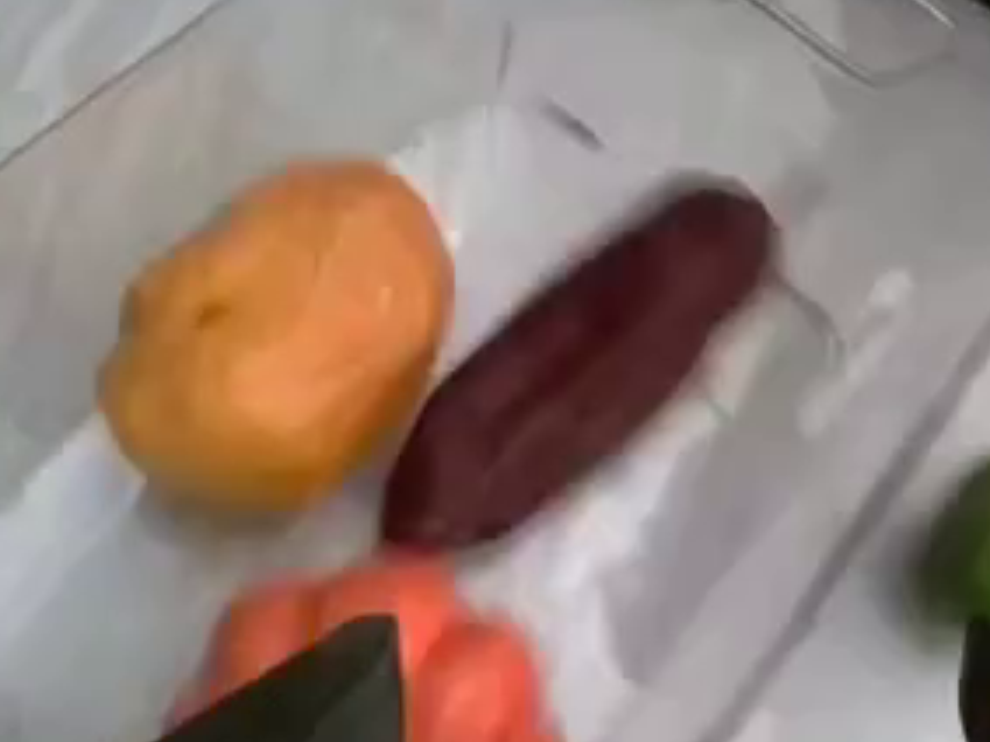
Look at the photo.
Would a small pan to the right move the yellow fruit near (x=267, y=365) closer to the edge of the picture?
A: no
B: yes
B
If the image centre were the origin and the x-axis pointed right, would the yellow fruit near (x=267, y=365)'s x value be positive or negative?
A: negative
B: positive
A
